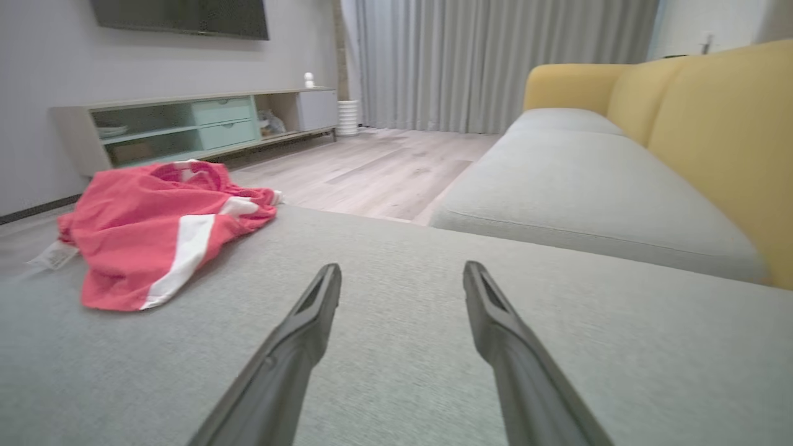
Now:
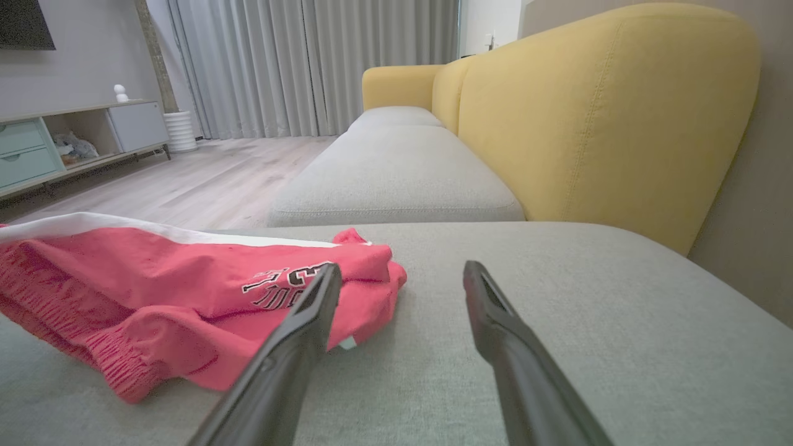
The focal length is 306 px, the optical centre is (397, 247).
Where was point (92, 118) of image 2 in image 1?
[286, 99]
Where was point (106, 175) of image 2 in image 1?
[287, 149]
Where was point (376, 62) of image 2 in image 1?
[546, 59]
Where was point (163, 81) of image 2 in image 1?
[342, 72]
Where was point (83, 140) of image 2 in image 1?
[276, 117]
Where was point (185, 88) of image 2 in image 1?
[357, 79]
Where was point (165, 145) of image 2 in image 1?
[333, 128]
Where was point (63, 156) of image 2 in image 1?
[261, 129]
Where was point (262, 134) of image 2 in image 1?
[414, 126]
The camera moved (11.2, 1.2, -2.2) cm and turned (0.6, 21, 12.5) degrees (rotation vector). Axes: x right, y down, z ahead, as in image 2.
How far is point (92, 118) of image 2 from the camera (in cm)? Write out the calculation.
Match in image 1: (286, 99)
Lens distortion: too large to triangulate
Depth by eye ≈ 204.5 cm
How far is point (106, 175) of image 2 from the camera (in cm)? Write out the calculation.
Match in image 1: (287, 149)
Lens distortion: too large to triangulate
Depth by eye ≈ 225.2 cm
